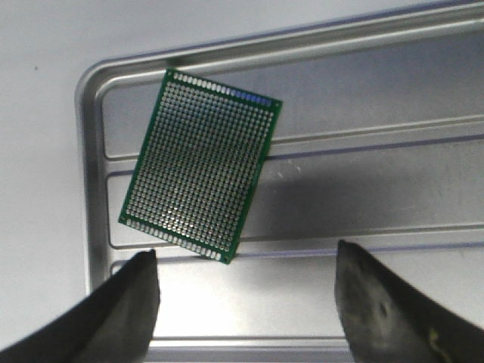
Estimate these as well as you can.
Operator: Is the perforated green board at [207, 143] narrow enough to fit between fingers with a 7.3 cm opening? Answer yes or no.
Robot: Yes.
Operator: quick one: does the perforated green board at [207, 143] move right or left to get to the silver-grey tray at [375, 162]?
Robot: Right.
